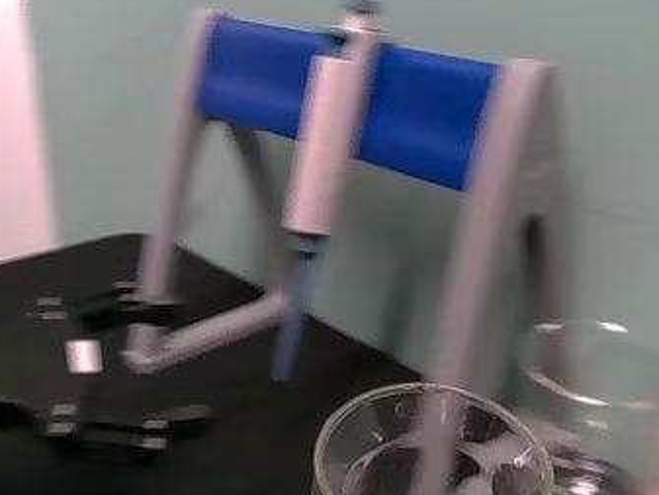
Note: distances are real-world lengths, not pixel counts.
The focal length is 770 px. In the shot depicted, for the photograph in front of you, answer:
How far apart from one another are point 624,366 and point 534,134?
0.508ft

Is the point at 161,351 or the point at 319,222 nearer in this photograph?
the point at 319,222

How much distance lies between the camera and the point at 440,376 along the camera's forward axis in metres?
0.41

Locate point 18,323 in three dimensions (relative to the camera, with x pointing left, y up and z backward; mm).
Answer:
(156, -38, -398)

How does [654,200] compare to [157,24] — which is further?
[157,24]

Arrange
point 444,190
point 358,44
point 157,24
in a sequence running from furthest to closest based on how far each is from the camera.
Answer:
1. point 157,24
2. point 444,190
3. point 358,44

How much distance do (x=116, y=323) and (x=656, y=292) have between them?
1.031 ft

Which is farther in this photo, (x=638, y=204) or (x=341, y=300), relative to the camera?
(x=341, y=300)

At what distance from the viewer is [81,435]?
366mm

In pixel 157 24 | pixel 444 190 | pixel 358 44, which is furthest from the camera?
pixel 157 24

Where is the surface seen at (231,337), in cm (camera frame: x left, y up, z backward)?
(8.3, -7.7, -66.6)

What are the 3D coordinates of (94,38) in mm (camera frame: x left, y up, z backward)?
(264, 237, -892)

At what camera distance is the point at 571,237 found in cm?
48.6

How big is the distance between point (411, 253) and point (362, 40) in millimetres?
217

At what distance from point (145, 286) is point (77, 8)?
45.5 centimetres

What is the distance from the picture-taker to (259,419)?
55.9 centimetres

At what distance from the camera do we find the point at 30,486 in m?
0.49

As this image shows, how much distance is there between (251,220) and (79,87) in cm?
34.2

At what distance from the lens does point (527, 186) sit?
0.39 meters

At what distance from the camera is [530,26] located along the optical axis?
47.0 cm

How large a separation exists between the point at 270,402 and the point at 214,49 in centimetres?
26.0

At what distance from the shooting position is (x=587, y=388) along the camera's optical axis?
0.45 metres

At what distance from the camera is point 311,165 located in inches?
17.63
